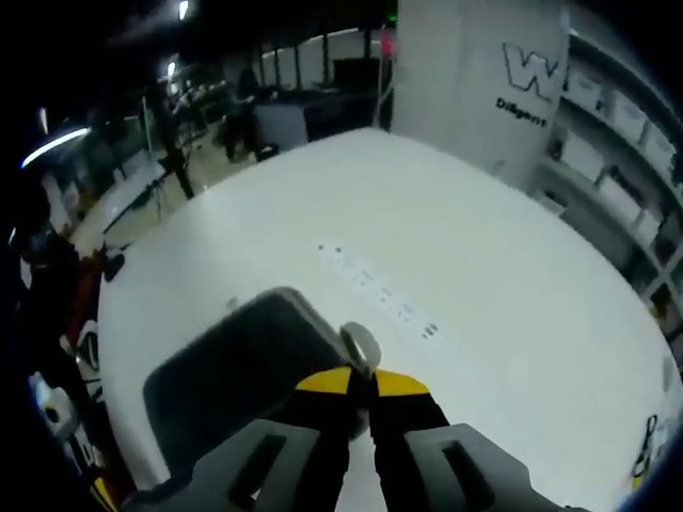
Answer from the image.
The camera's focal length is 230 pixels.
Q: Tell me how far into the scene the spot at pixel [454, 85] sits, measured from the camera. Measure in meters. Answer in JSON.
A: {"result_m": 1.53}
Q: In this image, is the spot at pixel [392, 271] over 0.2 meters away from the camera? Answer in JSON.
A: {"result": true}
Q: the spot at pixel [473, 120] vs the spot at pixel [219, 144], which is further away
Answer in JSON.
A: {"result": "spot at pixel [219, 144]"}
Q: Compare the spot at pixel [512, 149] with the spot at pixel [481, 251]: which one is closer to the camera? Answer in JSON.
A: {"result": "spot at pixel [481, 251]"}
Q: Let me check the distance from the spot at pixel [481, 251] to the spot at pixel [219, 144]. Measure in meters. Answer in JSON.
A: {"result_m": 4.28}
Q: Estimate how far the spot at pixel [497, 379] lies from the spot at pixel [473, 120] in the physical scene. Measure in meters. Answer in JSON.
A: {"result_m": 2.34}
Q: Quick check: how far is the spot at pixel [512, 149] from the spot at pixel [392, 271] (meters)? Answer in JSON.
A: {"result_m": 2.19}
